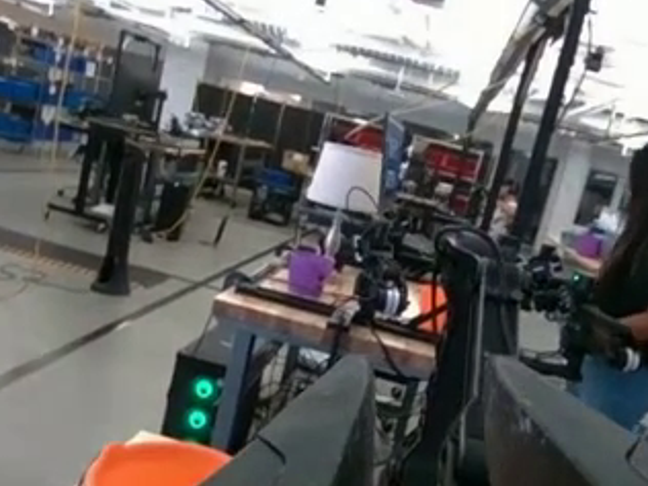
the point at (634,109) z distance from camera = 534 cm
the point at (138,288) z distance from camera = 491 cm
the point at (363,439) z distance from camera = 8 cm
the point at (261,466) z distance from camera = 7 cm
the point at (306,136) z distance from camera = 616 cm
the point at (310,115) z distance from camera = 611 cm
